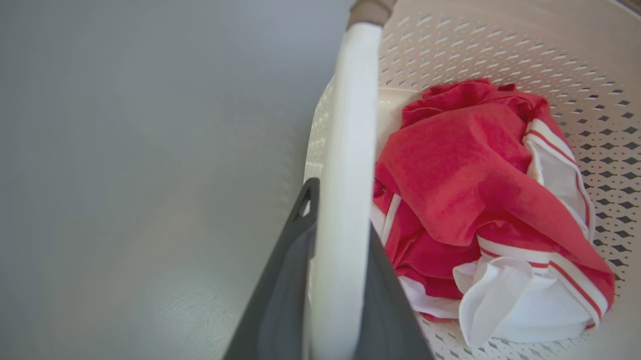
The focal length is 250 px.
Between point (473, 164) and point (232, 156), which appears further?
point (232, 156)

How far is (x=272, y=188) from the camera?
203 mm

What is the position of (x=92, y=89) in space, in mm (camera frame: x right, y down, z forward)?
(-159, -58, 165)

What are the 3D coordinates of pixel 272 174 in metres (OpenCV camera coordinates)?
(-0.039, 0.002, 0.203)

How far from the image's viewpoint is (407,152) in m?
0.168

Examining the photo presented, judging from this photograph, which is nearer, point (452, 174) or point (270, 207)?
point (452, 174)

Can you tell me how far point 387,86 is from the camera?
7.26 inches

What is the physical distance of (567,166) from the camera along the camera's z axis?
163mm

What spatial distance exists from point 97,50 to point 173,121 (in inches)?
2.76

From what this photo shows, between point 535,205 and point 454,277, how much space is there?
0.078 m

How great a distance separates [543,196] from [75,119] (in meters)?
0.315

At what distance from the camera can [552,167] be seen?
0.165 meters

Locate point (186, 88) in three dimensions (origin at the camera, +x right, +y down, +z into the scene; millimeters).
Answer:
(-101, -64, 183)

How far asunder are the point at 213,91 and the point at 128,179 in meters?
0.089

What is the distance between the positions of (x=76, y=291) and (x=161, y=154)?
0.115 meters

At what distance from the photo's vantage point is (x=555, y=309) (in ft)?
0.538

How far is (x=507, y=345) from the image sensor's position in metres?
0.172

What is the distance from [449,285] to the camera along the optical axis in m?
0.195

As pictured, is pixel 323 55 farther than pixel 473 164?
Yes

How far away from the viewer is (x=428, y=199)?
0.157 meters

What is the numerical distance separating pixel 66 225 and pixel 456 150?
268 millimetres
